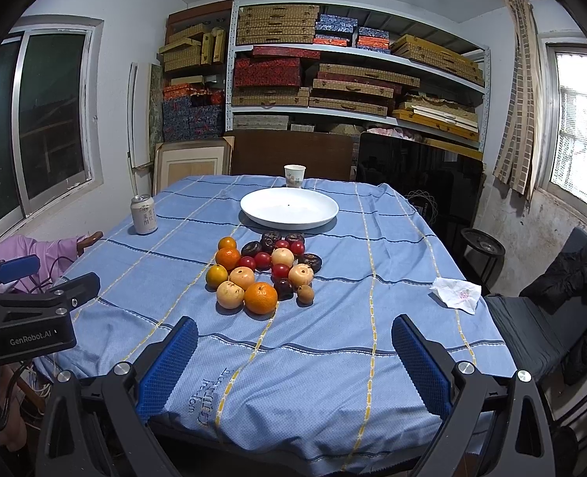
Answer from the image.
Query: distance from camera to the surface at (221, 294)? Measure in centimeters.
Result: 32.3 centimeters.
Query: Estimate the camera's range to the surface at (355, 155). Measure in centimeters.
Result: 152.9 centimeters.
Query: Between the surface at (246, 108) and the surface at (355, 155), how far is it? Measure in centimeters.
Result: 81.3 centimeters.
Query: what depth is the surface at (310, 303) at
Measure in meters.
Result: 0.356 meters.
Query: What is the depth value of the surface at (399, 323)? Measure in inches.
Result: 4.0 inches.
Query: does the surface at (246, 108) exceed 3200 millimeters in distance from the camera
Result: Nope.
